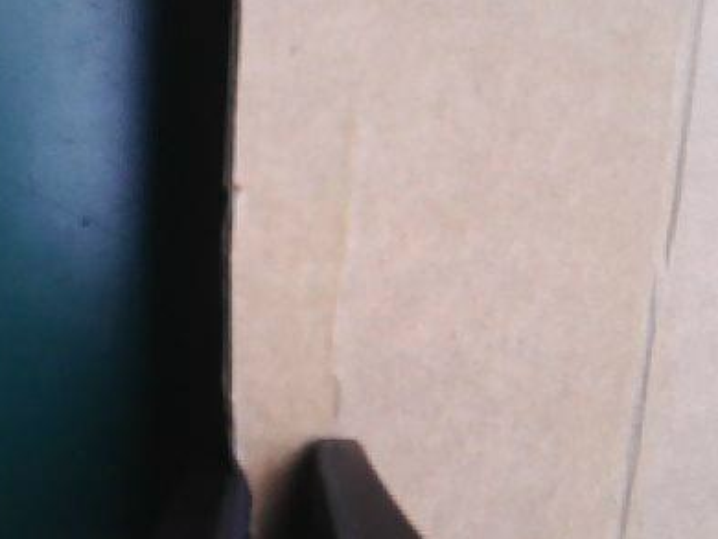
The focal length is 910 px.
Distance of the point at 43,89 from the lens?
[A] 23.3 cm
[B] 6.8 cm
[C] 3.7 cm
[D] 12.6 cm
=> D
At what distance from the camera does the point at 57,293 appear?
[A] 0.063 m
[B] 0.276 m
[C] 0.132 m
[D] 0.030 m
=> C
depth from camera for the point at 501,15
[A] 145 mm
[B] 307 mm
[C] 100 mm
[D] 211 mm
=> A
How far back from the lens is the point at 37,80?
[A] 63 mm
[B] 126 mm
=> B
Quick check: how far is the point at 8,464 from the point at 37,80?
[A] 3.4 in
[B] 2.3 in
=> B
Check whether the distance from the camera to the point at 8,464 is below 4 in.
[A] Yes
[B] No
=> B
